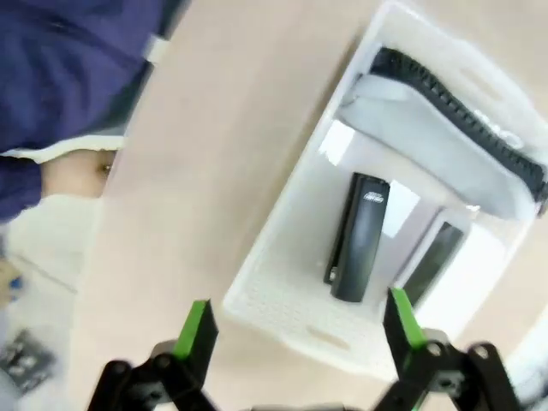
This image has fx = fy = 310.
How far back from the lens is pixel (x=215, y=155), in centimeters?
29.5cm

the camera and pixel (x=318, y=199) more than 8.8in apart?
yes

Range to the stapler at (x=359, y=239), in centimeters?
28.7cm

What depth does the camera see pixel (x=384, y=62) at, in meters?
0.193m

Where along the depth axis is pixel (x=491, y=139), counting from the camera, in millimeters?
192mm

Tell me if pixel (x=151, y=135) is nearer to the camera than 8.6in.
no

